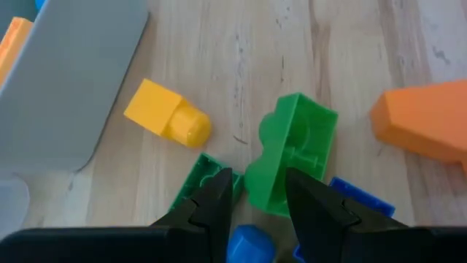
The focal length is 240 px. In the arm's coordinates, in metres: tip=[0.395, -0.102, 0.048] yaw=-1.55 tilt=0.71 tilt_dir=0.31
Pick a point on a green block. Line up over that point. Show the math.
Green block: pixel (297, 127)
Spot straight below the gripper: (263, 181)
Offset right in the picture: about 0.021 m
Offset up in the picture: about 0.030 m
Picture right, in the arm's axes = (cos(yaw), sin(yaw)) = (cos(-1.55), sin(-1.55)) = (0.021, -1.000)
Picture up, in the arm's axes = (-sin(yaw), cos(yaw)) = (1.000, 0.021)
Move = offset right * picture right + offset up * picture up = 0.021 * (0.021, -1.000) + 0.030 * (1.000, 0.021) = (0.030, -0.020) m
Goal = tip + move = (0.395, -0.102) + (0.030, -0.020) = (0.425, -0.122) m
Length of the move = sqrt(0.030^2 + (-0.020)^2) = 0.036 m
Lined up already (within 0.02 m)? 0.036 >= 0.02, so no
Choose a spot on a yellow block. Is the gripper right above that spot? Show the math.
Yellow block: pixel (159, 109)
Spot straight below the gripper: (263, 181)
Offset right in the picture: about -0.073 m
Offset up in the picture: about 0.053 m
Picture right, in the arm's axes = (cos(yaw), sin(yaw)) = (cos(-1.55), sin(-1.55)) = (0.021, -1.000)
Picture up, in the arm's axes = (-sin(yaw), cos(yaw)) = (1.000, 0.021)
Move = offset right * picture right + offset up * picture up = -0.073 * (0.021, -1.000) + 0.053 * (1.000, 0.021) = (0.051, 0.074) m
Goal = tip + move = (0.395, -0.102) + (0.051, 0.074) = (0.446, -0.028) m
Length of the move = sqrt(0.051^2 + 0.074^2) = 0.090 m
Lined up (within 0.02 m)? 0.090 >= 0.02, so no
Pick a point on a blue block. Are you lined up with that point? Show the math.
Blue block: pixel (338, 182)
Spot straight below the gripper: (263, 181)
Offset right in the picture: about 0.040 m
Offset up in the picture: about -0.001 m
Picture right, in the arm's axes = (cos(yaw), sin(yaw)) = (cos(-1.55), sin(-1.55)) = (0.021, -1.000)
Picture up, in the arm's axes = (-sin(yaw), cos(yaw)) = (1.000, 0.021)
Move = offset right * picture right + offset up * picture up = 0.040 * (0.021, -1.000) + (-0.001) * (1.000, 0.021) = (0.000, -0.040) m
Goal = tip + move = (0.395, -0.102) + (0.000, -0.040) = (0.395, -0.142) m
Length of the move = sqrt(0.000^2 + (-0.040)^2) = 0.040 m
Lined up (within 0.02 m)? 0.040 >= 0.02, so no
